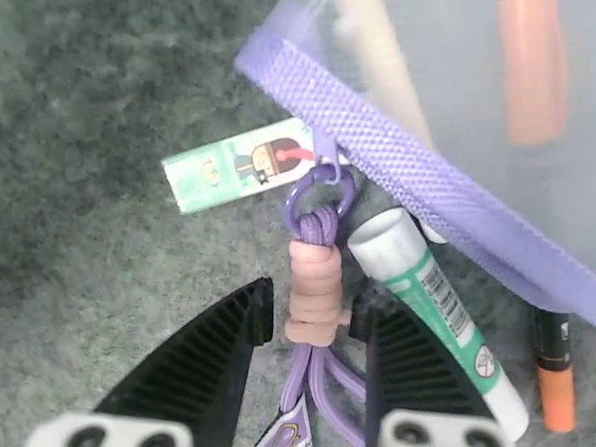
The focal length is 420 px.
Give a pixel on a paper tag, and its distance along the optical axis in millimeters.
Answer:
(233, 165), 113 millimeters

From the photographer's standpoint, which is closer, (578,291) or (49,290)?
(578,291)

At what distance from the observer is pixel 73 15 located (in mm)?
119

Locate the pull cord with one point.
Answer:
(321, 227)

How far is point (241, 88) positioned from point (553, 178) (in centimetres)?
9.9

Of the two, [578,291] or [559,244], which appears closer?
[578,291]

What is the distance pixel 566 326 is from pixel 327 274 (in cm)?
8.2

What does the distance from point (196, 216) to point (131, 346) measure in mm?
50

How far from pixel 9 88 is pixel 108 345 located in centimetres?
8.5

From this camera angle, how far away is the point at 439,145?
128mm

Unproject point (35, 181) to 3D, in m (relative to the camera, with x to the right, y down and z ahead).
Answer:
(-0.083, -0.013, 0.129)

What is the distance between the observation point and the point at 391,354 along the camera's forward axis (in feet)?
0.313

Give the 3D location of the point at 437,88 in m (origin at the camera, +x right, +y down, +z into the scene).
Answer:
(0.038, -0.040, 0.125)

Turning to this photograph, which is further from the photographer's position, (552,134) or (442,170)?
(552,134)

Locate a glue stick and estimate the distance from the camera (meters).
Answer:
[433,313], 0.120 meters

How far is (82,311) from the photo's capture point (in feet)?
0.456

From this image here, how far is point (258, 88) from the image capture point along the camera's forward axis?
12.4 cm

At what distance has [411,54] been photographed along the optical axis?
123 millimetres

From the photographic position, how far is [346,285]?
138 mm

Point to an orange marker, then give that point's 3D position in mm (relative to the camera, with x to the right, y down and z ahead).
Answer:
[556, 376], at (81, 50, 136)

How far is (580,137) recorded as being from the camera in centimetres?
12.8
